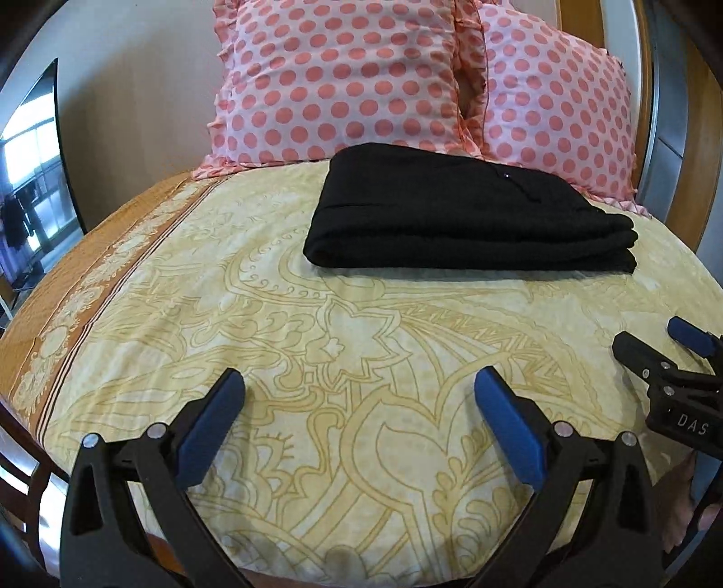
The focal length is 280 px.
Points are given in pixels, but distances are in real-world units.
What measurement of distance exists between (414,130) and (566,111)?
29.7 cm

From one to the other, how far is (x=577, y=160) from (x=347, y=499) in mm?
578

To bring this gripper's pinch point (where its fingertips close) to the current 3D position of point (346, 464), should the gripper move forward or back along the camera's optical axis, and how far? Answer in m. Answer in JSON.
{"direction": "back", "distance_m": 0.041}

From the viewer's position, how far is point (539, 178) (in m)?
0.280

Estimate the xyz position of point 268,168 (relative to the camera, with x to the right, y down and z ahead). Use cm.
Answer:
(-15.4, -21.0, 40.8)

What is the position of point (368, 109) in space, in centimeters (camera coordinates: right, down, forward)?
(1.0, -29.0, 36.5)

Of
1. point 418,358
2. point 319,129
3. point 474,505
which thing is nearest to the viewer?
point 474,505

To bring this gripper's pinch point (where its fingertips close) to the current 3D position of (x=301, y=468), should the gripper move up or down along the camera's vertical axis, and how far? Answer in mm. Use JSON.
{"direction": "down", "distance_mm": 30}

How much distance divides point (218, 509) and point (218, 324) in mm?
102

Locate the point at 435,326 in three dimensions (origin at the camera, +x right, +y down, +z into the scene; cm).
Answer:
(3.9, 1.7, 14.3)

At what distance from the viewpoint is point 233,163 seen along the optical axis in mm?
428

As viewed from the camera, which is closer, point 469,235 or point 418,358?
point 418,358

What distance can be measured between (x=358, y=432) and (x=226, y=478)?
0.188 ft

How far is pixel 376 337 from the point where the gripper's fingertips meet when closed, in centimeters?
1.8

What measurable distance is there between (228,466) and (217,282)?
125 mm

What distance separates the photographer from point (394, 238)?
0.167 metres

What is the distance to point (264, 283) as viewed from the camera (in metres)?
0.171

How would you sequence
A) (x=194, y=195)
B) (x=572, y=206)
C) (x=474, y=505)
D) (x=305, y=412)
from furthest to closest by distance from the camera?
(x=194, y=195), (x=572, y=206), (x=305, y=412), (x=474, y=505)

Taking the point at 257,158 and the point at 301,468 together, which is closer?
the point at 301,468

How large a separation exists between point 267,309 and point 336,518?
0.379 feet

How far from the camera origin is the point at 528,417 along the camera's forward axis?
2.80 inches

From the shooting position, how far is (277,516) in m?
0.071

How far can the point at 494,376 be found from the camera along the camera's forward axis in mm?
98

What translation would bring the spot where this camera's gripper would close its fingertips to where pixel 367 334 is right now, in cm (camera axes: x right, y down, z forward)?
(0.3, -1.5, 0.9)

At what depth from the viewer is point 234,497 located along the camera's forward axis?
0.075m

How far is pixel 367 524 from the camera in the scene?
71 millimetres
